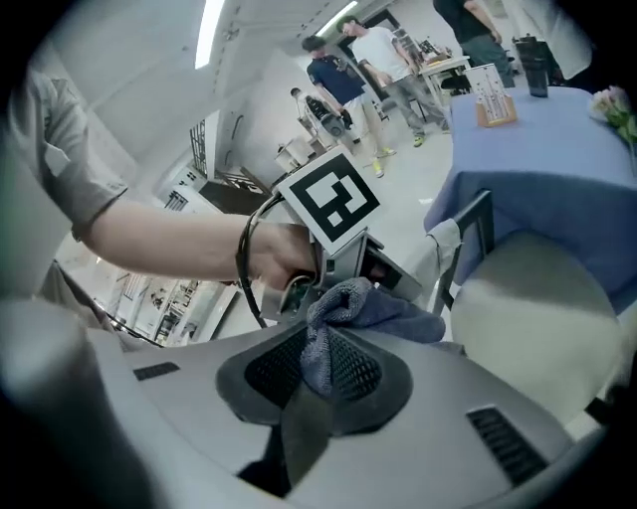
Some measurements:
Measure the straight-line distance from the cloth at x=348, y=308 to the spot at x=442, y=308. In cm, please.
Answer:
Approximately 47.5 centimeters.
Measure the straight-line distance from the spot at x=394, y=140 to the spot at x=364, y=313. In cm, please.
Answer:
Approximately 265.2 centimeters.
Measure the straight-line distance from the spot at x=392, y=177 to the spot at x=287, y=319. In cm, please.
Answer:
Approximately 172.2 centimeters.
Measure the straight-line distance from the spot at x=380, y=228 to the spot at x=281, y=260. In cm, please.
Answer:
Approximately 117.9 centimeters.
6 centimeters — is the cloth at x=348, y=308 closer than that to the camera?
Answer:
No
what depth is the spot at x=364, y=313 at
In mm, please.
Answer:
Somewhere near 98 millimeters.
